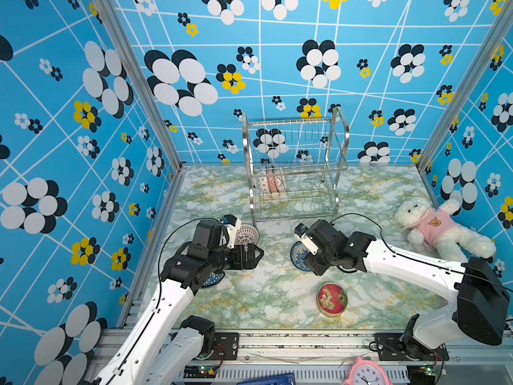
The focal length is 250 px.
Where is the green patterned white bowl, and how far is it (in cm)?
(262, 181), 98.8 cm
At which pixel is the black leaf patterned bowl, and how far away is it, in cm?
(273, 188), 100.2 cm
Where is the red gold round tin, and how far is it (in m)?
(332, 299), 0.806 m
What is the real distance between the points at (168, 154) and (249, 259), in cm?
77.3
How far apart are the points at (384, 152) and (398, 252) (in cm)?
78.6
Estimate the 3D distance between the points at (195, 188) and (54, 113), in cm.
58.2
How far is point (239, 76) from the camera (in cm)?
94.4
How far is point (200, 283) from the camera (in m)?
0.537
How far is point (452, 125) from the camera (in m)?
1.044
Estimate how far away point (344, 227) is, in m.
1.013
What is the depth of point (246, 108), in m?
1.047
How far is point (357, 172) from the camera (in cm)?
120.5
